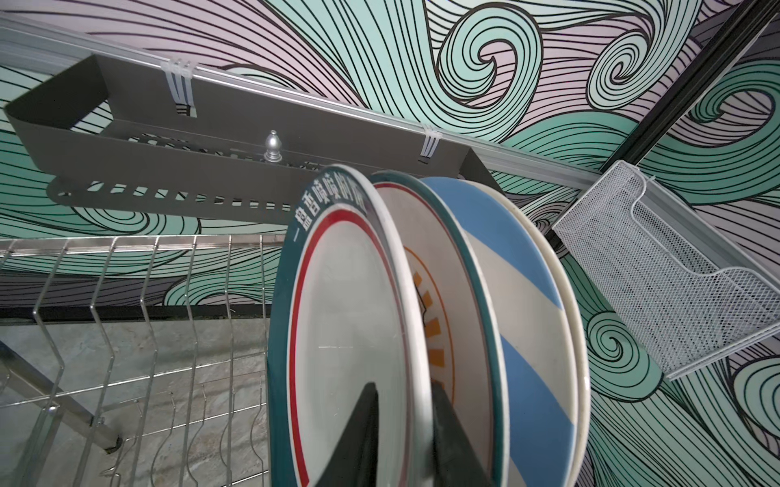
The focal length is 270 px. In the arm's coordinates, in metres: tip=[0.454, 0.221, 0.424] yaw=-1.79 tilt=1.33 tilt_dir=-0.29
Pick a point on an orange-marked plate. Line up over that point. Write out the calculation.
Orange-marked plate: at (439, 329)
Where the gripper would land: (398, 396)
Error right in the picture ≈ 0.016 m
Error up in the picture ≈ 0.024 m
Picture right, in the arm's axes = (cos(yaw), sin(yaw)) = (cos(-1.79), sin(-1.79)) = (-0.217, -0.976)
Picture up, in the arm's axes = (-sin(yaw), cos(yaw)) = (0.976, -0.217)
Move = error right × picture right + error up × picture up = 0.016 × (-0.217, -0.976) + 0.024 × (0.976, -0.217) = (0.020, -0.021) m
Target = tip + move = (0.454, 0.221) + (0.020, -0.021) = (0.474, 0.200) m
Length of the move = √(0.020² + (-0.021)²) = 0.029 m
Lined up before moving (within 0.02 m)? 0.029 ≥ 0.02, so no
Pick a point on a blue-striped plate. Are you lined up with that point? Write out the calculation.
Blue-striped plate: at (518, 294)
Where the gripper would land: (398, 396)
Error right in the picture ≈ 0.050 m
Error up in the picture ≈ 0.039 m
Picture right, in the arm's axes = (cos(yaw), sin(yaw)) = (cos(-1.79), sin(-1.79)) = (-0.217, -0.976)
Picture up, in the arm's axes = (-sin(yaw), cos(yaw)) = (0.976, -0.217)
Move = error right × picture right + error up × picture up = 0.050 × (-0.217, -0.976) + 0.039 × (0.976, -0.217) = (0.027, -0.057) m
Target = tip + move = (0.454, 0.221) + (0.027, -0.057) = (0.481, 0.164) m
Length of the move = √(0.027² + (-0.057)²) = 0.063 m
Lined up (within 0.02 m)? 0.063 ≥ 0.02, so no
